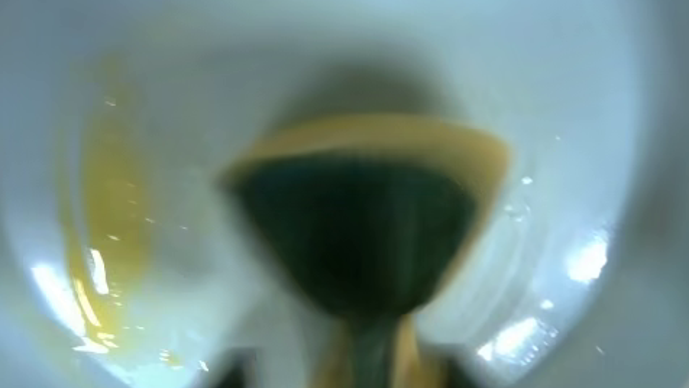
Input: Tell me the distance from the camera to the point at (602, 307).
Output: 12.1 centimetres.
Input: Tell me the distance from the camera to the point at (135, 367).
Output: 12.3 centimetres.
Input: Tell me the distance from the camera to the point at (550, 361).
Output: 12.5 centimetres.
